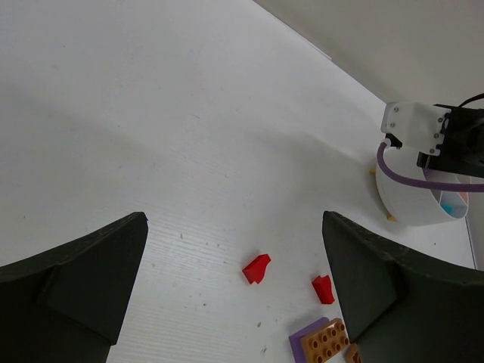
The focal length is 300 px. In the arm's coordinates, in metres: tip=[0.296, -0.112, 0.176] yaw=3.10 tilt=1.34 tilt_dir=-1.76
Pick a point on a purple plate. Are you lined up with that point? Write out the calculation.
Purple plate: pixel (297, 342)
Going straight down, the gripper lands at: (142, 262)
Offset right in the picture ~ 0.180 m
Offset up in the picture ~ -0.077 m
Picture right, in the arm's axes = (cos(yaw), sin(yaw)) = (cos(3.10), sin(3.10)) = (-0.999, 0.042)
Picture up, in the arm's axes = (-sin(yaw), cos(yaw)) = (-0.042, -0.999)
Move = offset right * picture right + offset up * picture up = 0.180 * (-0.999, 0.042) + (-0.077) * (-0.042, -0.999) = (-0.177, 0.084) m
Target = tip + move = (0.296, -0.112) + (-0.177, 0.084) = (0.119, -0.028) m
Length of the move = sqrt((-0.177)**2 + 0.084**2) = 0.196 m
Lined up (within 0.02 m)? 0.196 >= 0.02, so no
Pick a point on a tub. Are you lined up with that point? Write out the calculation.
Tub: pixel (420, 198)
Going straight down, the gripper lands at: (142, 262)
Offset right in the picture ~ 0.385 m
Offset up in the picture ~ 0.115 m
Picture right, in the arm's axes = (cos(yaw), sin(yaw)) = (cos(3.10), sin(3.10)) = (-0.999, 0.042)
Picture up, in the arm's axes = (-sin(yaw), cos(yaw)) = (-0.042, -0.999)
Move = offset right * picture right + offset up * picture up = 0.385 * (-0.999, 0.042) + 0.115 * (-0.042, -0.999) = (-0.389, -0.099) m
Target = tip + move = (0.296, -0.112) + (-0.389, -0.099) = (-0.093, -0.211) m
Length of the move = sqrt((-0.389)**2 + (-0.099)**2) = 0.401 m
Lined up (within 0.02 m)? 0.401 >= 0.02, so no
